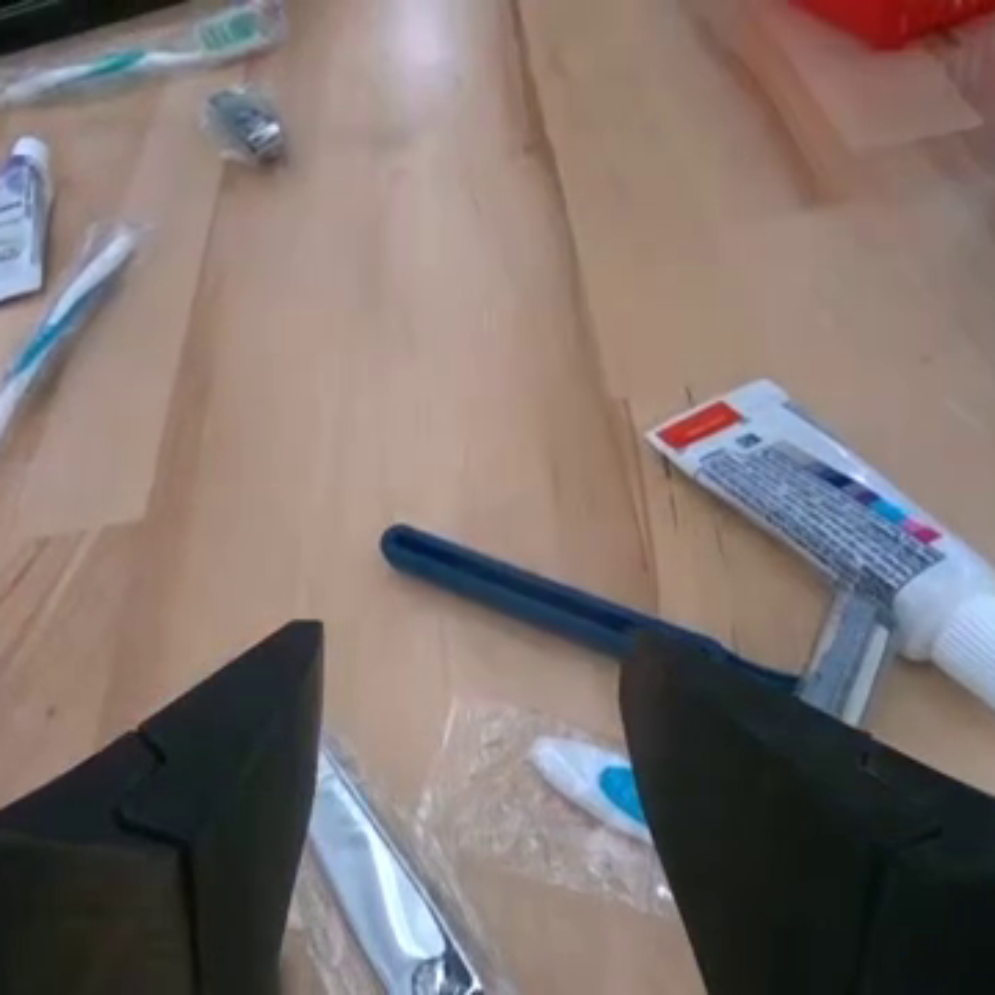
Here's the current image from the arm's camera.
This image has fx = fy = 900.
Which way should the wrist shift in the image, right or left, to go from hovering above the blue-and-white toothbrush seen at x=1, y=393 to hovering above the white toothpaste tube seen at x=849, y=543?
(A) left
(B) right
(B)
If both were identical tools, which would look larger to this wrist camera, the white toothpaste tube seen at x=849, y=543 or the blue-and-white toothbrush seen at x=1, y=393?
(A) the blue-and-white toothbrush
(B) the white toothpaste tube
(B)
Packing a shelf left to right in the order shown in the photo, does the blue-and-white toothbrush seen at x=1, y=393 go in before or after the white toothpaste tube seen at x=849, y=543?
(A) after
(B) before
(B)
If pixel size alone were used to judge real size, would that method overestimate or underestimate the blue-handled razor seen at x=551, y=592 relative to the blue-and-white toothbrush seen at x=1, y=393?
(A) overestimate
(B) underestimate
(A)
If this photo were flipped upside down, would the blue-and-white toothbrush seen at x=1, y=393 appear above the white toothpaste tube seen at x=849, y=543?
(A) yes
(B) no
(B)
